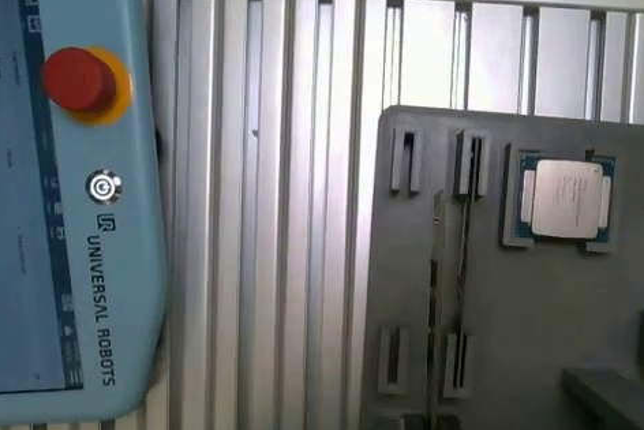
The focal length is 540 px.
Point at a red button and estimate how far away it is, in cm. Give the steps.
Pixel: (78, 81)
Edges: (62, 106), (96, 58)
Apparent span = sqrt((96 - 62)^2 + (106 - 58)^2) = 59 px
Real span: about 2.7 cm
Distance from the camera = focal length * real span / apparent span = 540 * 2.7 / 59 = 24.7 cm
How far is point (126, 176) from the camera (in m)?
0.27
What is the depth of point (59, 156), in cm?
26.8
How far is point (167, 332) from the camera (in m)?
0.31
